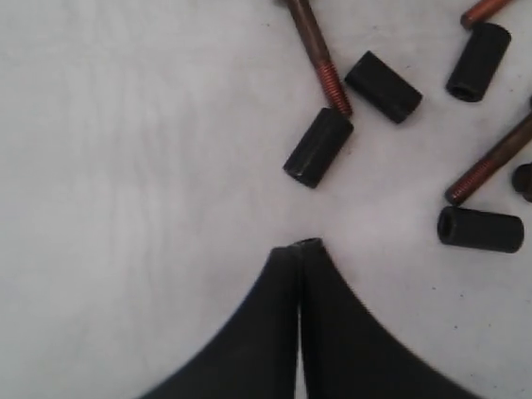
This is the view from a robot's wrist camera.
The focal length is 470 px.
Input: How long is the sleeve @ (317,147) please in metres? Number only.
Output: 0.035
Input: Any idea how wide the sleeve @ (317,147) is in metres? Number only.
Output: 0.017
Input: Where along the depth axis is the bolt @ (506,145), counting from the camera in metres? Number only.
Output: 0.216
